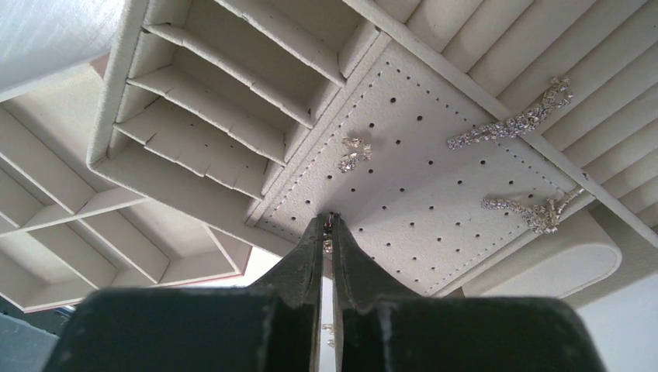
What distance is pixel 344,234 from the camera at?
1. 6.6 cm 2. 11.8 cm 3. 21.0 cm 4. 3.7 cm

2.

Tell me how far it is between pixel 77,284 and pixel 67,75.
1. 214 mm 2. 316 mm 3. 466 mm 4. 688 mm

1.

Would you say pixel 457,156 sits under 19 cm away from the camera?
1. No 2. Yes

2.

